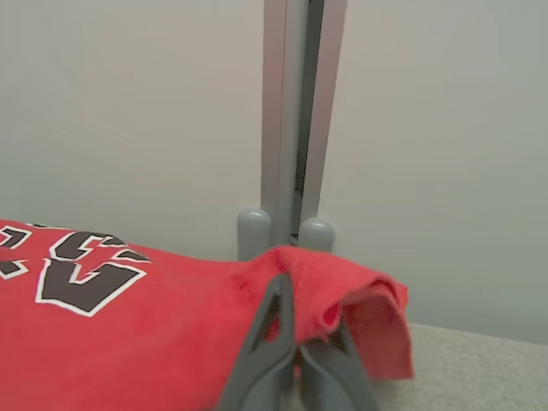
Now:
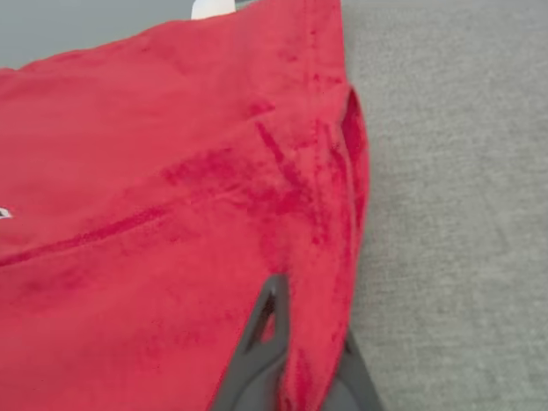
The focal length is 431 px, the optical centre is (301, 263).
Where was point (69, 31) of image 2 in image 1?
[63, 178]
